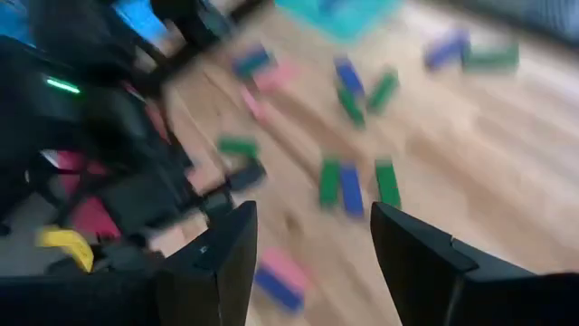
how far left or right do the fingers have to go to be in line with the blue block near (348,173) 67 millimeters right
vertical offset, wrist-cam image, gripper line to the pink block near (278,263) 220 millimeters down
How far is the green block near (384,167) from where the picture was taken? 421 millimeters
how far ahead of the gripper tips is the blue block near (348,173) along its axis 305 millimeters
What is the remaining forward travel for the fingers to reach the pink block near (278,263)? 241 millimeters
What left-right shift would put the TCP in line with the pink block near (278,263)? 35 millimeters left
